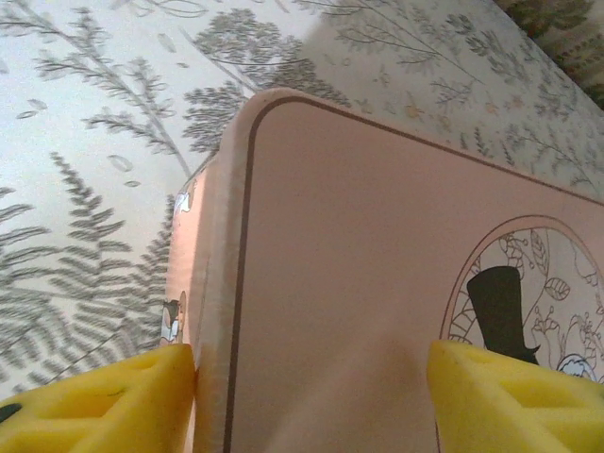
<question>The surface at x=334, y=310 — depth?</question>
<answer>Roughly 8.6 cm.</answer>
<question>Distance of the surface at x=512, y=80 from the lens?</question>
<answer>Roughly 30.6 cm.</answer>
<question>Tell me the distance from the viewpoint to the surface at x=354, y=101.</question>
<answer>Roughly 21.3 cm.</answer>
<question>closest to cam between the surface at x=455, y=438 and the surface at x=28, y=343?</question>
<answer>The surface at x=455, y=438.</answer>
